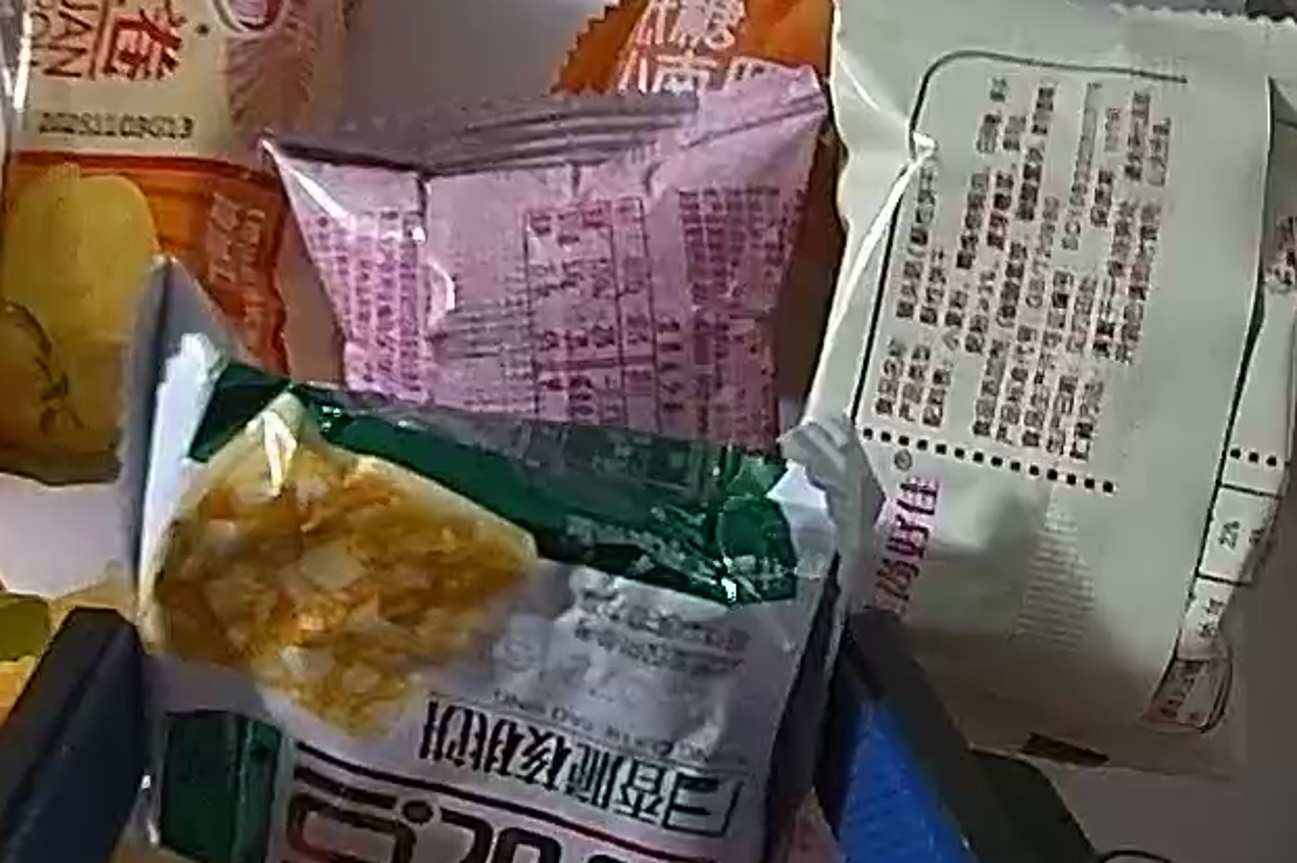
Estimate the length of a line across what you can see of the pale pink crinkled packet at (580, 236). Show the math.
Real span: about 5.7 cm
Edges: (289, 199), (787, 263)
Apparent span = sqrt((787 - 289)^2 + (263 - 199)^2) = 502 px
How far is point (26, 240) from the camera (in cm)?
15.6
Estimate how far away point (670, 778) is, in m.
0.102
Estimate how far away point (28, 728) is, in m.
0.094
